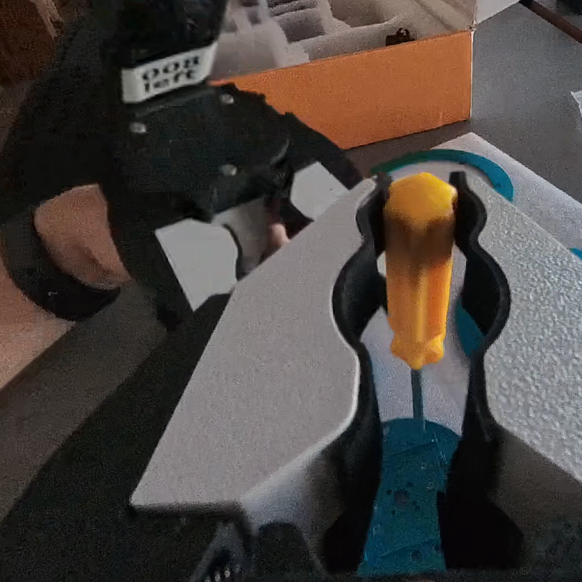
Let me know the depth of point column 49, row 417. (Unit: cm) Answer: 35.1
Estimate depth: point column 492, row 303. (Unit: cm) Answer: 9.5
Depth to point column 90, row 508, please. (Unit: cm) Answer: 7.4
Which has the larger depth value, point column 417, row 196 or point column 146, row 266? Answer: point column 146, row 266
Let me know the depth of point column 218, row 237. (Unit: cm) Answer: 23.2
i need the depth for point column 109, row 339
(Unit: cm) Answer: 38.1
